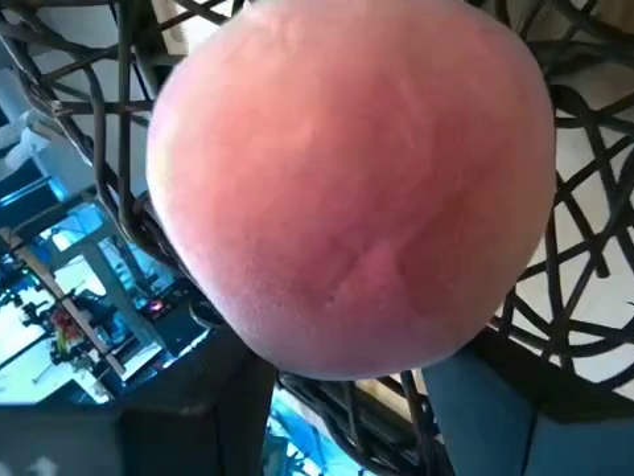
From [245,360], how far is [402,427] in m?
0.35

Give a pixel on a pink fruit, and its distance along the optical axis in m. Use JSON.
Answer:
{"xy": [344, 185], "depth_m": 0.061}

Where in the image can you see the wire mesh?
[622,265]

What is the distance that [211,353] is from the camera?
7.3 cm

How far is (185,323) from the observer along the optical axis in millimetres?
3586

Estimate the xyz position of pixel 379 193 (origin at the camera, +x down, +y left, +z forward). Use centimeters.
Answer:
(-0.6, -0.9, 6.1)

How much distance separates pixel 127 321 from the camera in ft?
11.47

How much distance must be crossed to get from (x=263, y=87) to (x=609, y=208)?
6.32 inches

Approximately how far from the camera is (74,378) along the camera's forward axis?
3.65 metres

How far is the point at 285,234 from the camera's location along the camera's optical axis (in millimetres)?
63

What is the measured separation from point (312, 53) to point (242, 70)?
0.42 inches

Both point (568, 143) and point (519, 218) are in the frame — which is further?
point (568, 143)

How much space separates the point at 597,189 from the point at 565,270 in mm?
44

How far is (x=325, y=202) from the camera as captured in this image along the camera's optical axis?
61 mm

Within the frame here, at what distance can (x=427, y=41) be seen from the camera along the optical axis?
0.06 m

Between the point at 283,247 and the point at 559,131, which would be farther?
the point at 559,131

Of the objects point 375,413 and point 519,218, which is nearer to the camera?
point 519,218

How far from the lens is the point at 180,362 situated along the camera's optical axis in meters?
0.07

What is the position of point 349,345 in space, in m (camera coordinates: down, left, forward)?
(0.017, -0.005, 0.069)
